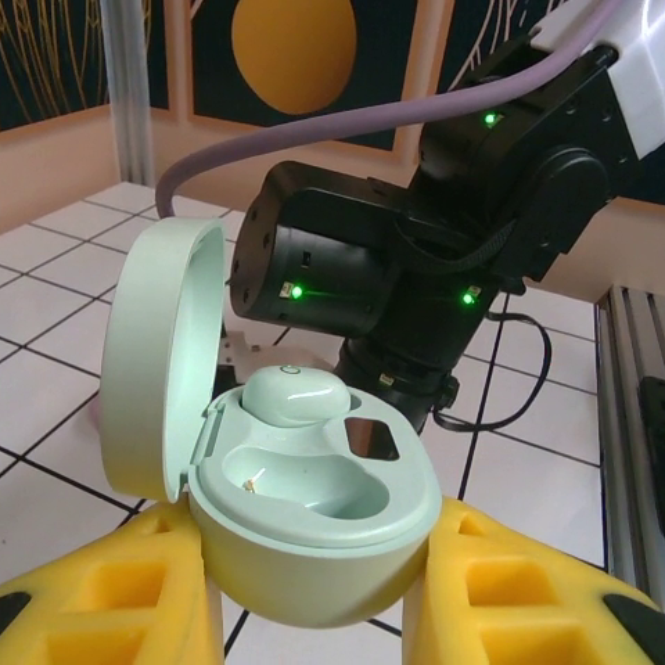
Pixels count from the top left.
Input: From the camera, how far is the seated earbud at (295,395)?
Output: The seated earbud at (295,395) sits 0.10 m from the camera.
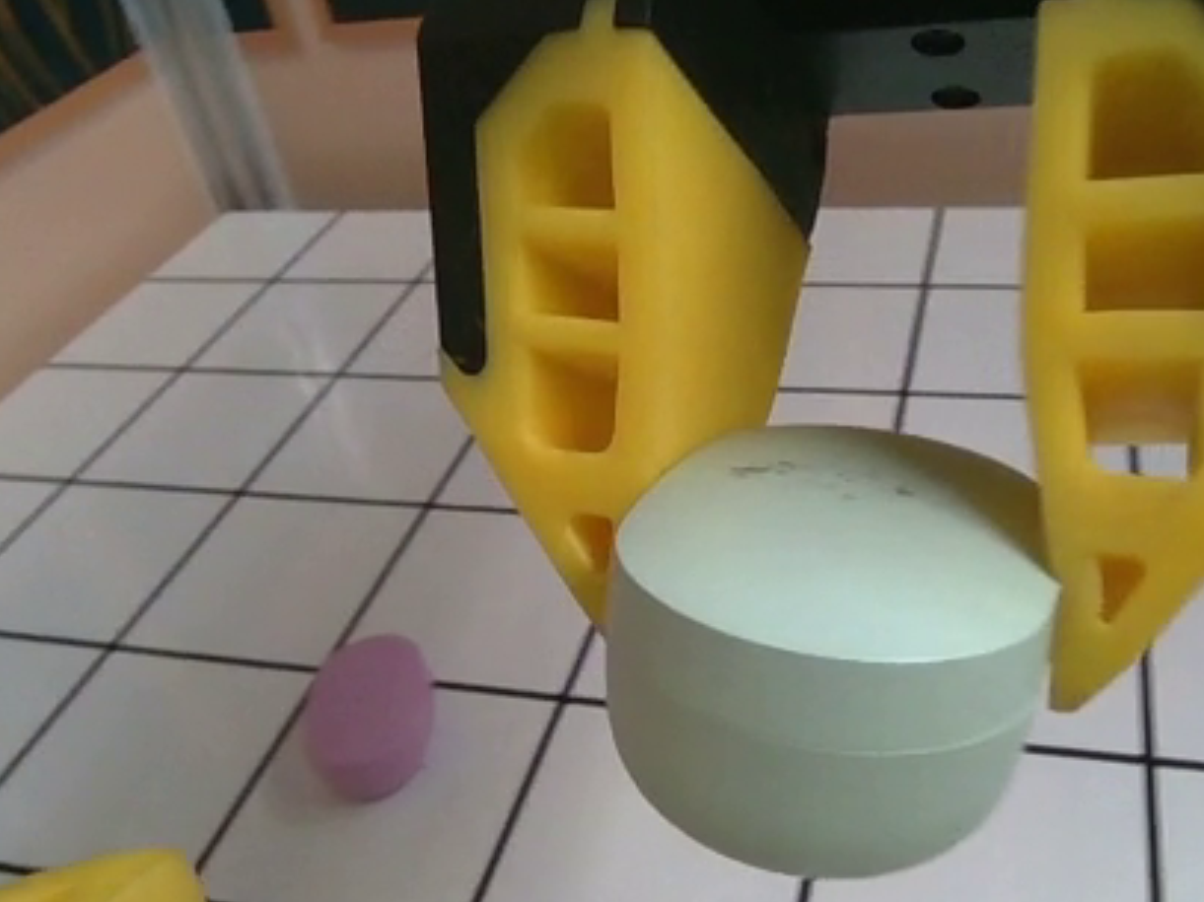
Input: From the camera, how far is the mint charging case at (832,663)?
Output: The mint charging case at (832,663) sits 0.09 m from the camera.
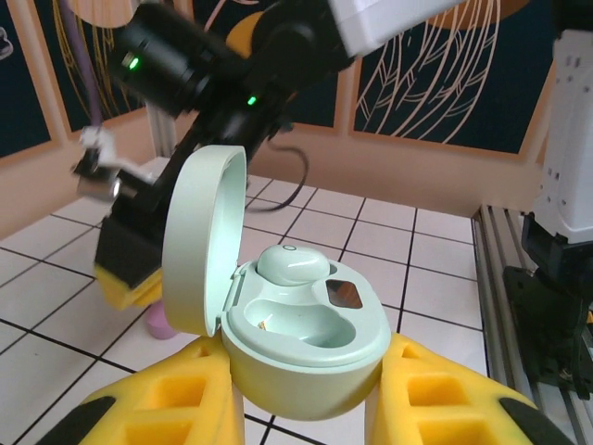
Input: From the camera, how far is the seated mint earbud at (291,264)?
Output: The seated mint earbud at (291,264) sits 0.10 m from the camera.
